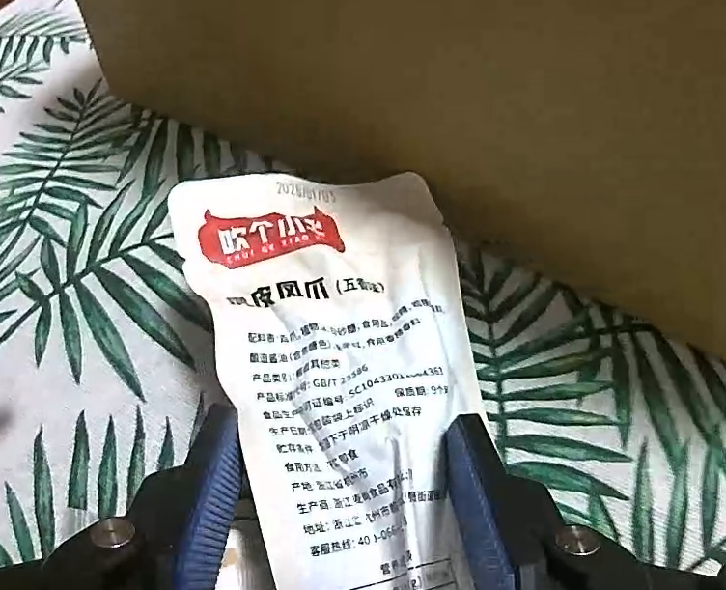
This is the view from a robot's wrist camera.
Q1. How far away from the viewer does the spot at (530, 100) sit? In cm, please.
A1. Roughly 13.5cm.

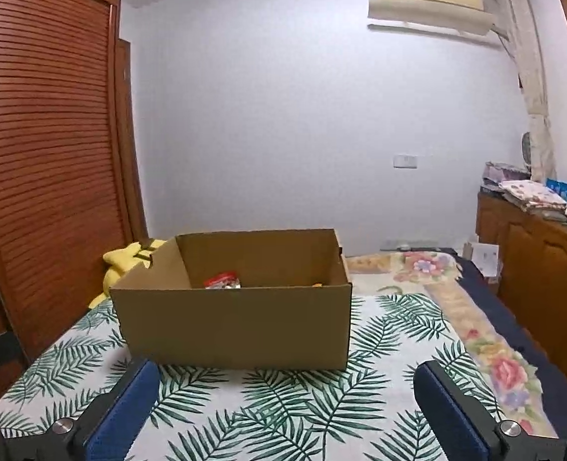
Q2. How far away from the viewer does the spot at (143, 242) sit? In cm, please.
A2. Roughly 125.2cm.

